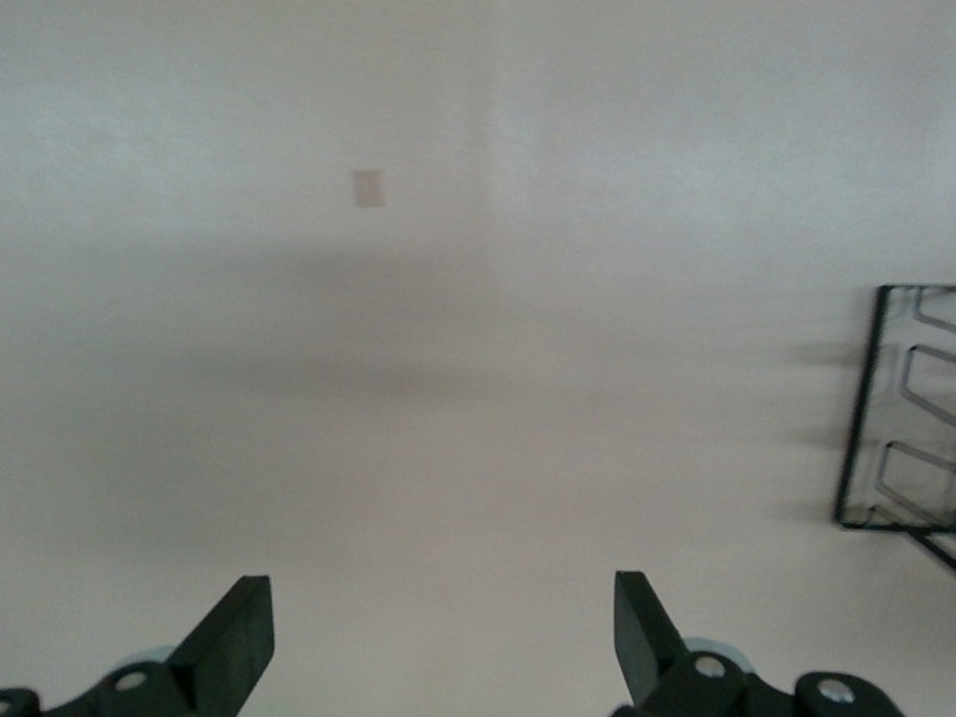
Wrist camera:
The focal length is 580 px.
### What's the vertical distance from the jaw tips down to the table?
I'd estimate 352 millimeters.

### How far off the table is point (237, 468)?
Its height is 0 millimeters.

